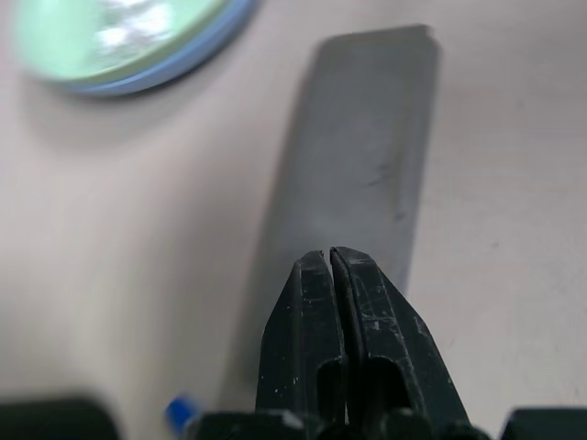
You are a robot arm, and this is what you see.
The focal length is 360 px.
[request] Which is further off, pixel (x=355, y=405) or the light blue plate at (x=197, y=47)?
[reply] The light blue plate at (x=197, y=47).
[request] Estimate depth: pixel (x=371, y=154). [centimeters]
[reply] 16.4 centimeters.
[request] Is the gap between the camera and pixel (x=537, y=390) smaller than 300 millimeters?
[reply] Yep.
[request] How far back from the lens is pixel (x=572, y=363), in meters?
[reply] 0.125 meters.
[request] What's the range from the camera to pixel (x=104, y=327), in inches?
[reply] 7.2 inches.
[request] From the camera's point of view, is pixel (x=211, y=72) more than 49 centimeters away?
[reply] Nope.
